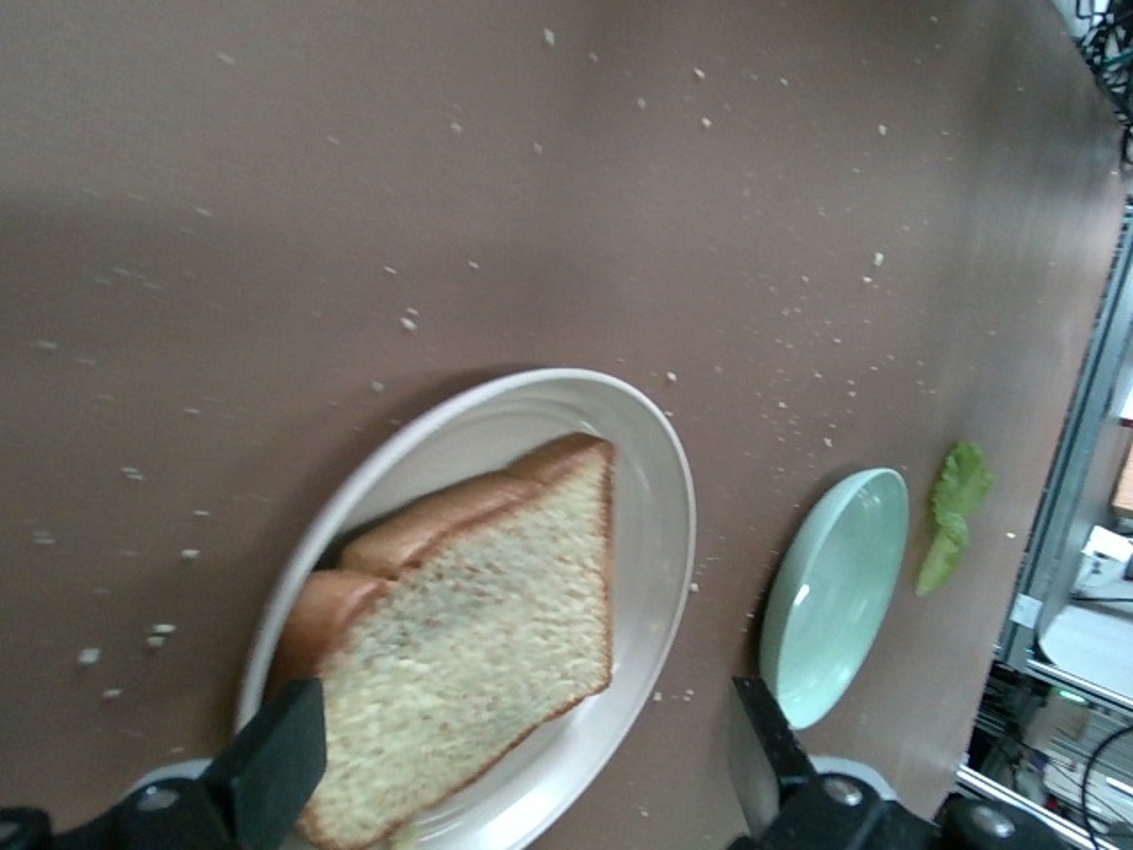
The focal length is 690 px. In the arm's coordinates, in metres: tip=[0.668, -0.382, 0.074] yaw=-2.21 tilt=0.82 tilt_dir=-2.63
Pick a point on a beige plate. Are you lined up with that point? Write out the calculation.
Beige plate: at (664, 514)
Going straight down, the gripper lands at: (398, 590)
Error right in the image ≈ 0.137 m
Error up in the image ≈ -0.032 m (measured parallel to the ground, though from here the point appears above the landing spot)
Image right, in the arm's axes = (cos(yaw), sin(yaw)) = (cos(-2.21), sin(-2.21)) = (-0.597, -0.803)
Image up, in the arm's axes = (-sin(yaw), cos(yaw)) = (0.803, -0.597)
Move = error right * image right + error up * image up = 0.137 * (-0.597, -0.803) + (-0.032) * (0.803, -0.597) = (-0.107, -0.091) m
Goal = tip + move = (0.668, -0.382) + (-0.107, -0.091) = (0.561, -0.473) m
Length of the move = sqrt((-0.107)^2 + (-0.091)^2) = 0.140 m
Lined up (within 0.02 m)? 0.140 >= 0.02, so no
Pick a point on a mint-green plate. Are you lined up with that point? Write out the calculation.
Mint-green plate: at (836, 594)
Going straight down, the gripper lands at: (398, 590)
Error right in the image ≈ 0.374 m
Error up in the image ≈ -0.202 m
Image right, in the arm's axes = (cos(yaw), sin(yaw)) = (cos(-2.21), sin(-2.21)) = (-0.597, -0.803)
Image up, in the arm's axes = (-sin(yaw), cos(yaw)) = (0.803, -0.597)
Move = error right * image right + error up * image up = 0.374 * (-0.597, -0.803) + (-0.202) * (0.803, -0.597) = (-0.385, -0.180) m
Goal = tip + move = (0.668, -0.382) + (-0.385, -0.180) = (0.283, -0.562) m
Length of the move = sqrt((-0.385)^2 + (-0.180)^2) = 0.425 m
Lined up (within 0.02 m)? 0.425 >= 0.02, so no
